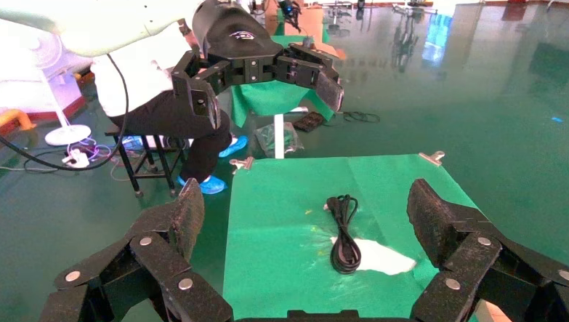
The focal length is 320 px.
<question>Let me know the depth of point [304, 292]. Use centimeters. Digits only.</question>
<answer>54.3</answer>
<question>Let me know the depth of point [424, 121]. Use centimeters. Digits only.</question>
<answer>239.9</answer>
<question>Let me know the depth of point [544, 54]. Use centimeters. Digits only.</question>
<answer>361.2</answer>
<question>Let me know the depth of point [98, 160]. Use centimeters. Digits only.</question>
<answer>173.1</answer>
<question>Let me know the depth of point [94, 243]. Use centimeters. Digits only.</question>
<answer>132.6</answer>
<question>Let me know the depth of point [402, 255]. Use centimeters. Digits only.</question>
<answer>61.1</answer>
